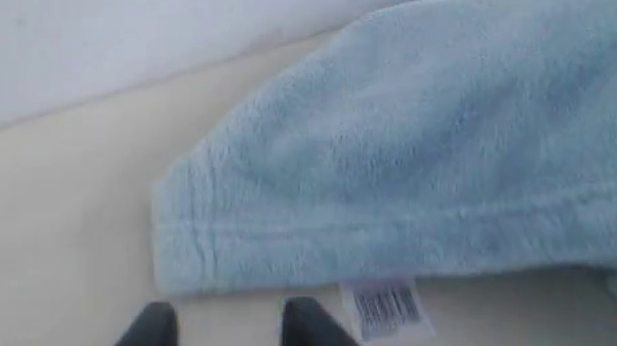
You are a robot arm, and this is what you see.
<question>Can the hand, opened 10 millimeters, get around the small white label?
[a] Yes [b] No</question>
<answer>[b]</answer>
